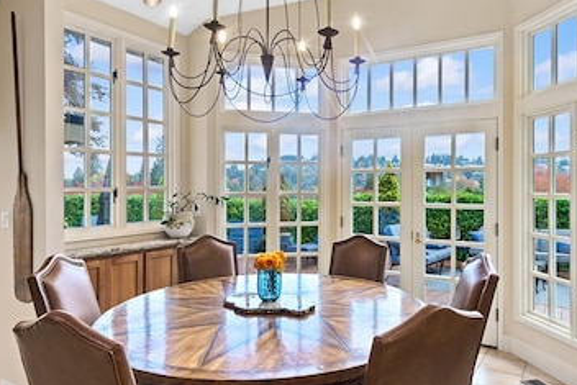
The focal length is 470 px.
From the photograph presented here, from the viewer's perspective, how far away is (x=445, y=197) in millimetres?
3917

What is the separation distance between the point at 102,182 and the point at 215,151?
3.49 ft

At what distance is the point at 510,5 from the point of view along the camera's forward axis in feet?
11.4

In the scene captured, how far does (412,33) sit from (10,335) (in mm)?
3789

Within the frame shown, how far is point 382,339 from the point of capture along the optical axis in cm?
134

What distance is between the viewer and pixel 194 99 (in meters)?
4.69

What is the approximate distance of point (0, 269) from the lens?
3.42 metres

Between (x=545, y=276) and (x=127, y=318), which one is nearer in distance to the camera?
(x=127, y=318)

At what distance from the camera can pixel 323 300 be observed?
2420 millimetres

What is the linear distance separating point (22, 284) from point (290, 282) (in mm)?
1788

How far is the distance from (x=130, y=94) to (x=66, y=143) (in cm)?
76

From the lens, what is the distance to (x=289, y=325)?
2040 mm

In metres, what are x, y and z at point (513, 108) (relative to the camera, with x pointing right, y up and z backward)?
(1.75, 0.65, -3.52)

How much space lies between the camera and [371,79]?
4.32 metres

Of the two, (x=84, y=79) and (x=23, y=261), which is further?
(x=84, y=79)

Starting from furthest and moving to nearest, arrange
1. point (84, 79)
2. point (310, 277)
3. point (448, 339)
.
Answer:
point (84, 79), point (310, 277), point (448, 339)

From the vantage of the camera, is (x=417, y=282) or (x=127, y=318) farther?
(x=417, y=282)

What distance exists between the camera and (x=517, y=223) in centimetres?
352

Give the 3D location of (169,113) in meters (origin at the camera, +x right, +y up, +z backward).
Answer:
(-1.12, 0.76, -4.63)

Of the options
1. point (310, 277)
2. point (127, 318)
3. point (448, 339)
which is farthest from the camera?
point (310, 277)

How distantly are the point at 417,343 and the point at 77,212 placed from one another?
10.8 feet

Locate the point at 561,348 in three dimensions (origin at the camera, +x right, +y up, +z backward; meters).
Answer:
(1.88, -1.07, -3.16)

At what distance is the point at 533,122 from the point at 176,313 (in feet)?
9.45
